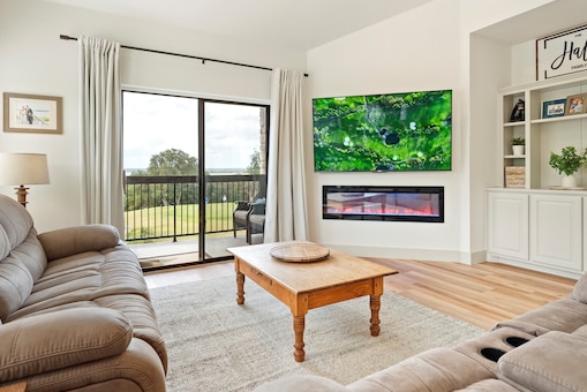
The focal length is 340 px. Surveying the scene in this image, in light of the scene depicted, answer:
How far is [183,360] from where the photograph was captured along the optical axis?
204 cm

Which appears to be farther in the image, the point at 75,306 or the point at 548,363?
the point at 75,306

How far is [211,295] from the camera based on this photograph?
121 inches

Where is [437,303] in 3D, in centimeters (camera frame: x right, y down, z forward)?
(119, 89, 285)

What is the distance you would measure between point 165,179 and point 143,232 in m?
0.67

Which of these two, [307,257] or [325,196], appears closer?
[307,257]

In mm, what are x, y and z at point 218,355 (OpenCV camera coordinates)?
(-447, 951, 2085)

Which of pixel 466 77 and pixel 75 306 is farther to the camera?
pixel 466 77

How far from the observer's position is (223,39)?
410 cm

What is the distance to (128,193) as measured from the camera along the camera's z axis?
3.78m

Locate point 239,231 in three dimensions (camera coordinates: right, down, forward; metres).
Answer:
(-0.71, 0.46, 4.51)

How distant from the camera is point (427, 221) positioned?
4198 millimetres

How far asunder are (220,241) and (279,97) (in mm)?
1982

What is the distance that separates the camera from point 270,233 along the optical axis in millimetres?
4364

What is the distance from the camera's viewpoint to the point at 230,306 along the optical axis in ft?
9.26

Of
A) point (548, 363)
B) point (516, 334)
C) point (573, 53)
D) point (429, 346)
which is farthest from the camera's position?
point (573, 53)

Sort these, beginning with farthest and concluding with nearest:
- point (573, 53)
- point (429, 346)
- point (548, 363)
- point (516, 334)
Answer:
point (573, 53) → point (429, 346) → point (516, 334) → point (548, 363)

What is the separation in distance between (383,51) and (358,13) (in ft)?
1.88

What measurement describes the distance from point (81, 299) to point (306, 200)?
313cm

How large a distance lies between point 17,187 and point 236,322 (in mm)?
2452

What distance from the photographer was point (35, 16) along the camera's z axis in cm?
317

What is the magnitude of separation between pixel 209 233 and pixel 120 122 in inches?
63.4

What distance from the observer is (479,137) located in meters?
3.99
